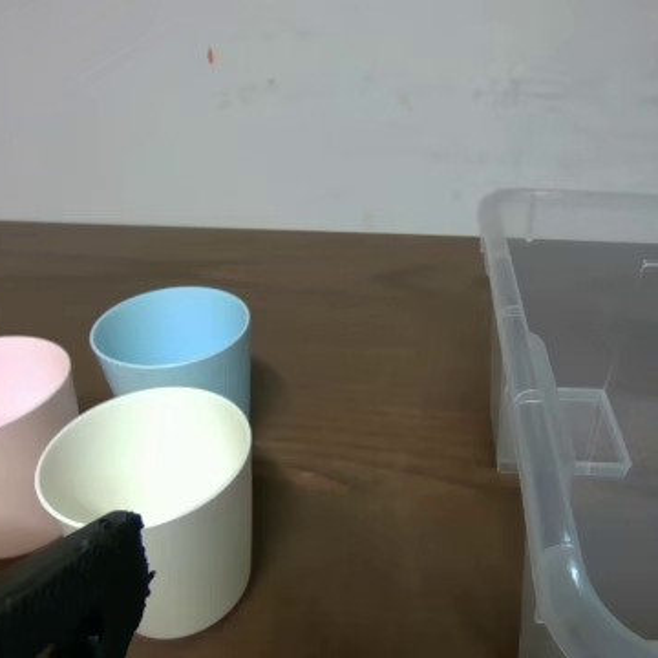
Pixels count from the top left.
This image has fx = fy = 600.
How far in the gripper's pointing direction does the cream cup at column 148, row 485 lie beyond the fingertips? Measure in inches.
5.4 in
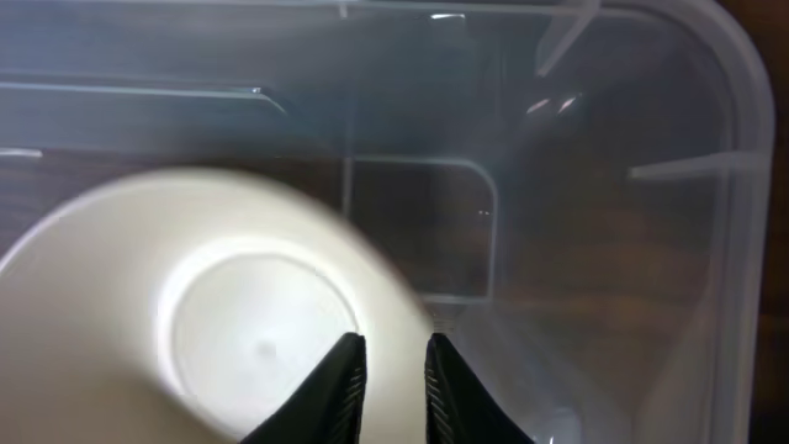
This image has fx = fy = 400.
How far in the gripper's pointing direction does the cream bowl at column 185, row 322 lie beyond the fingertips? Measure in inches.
2.5 in
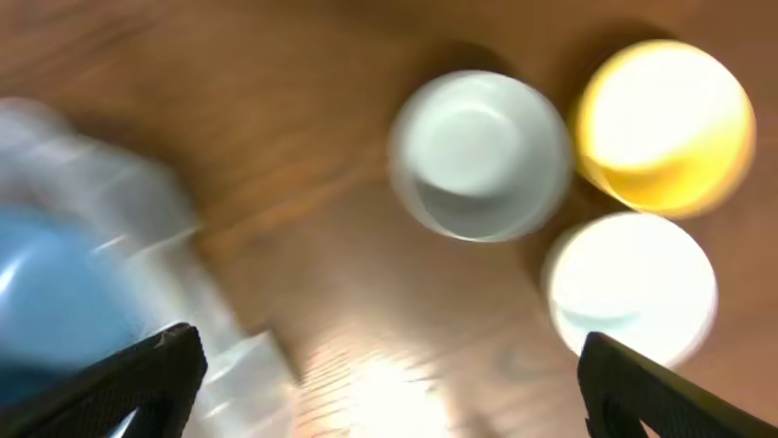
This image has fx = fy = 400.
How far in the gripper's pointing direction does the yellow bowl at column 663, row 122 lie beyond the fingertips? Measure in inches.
10.1 in
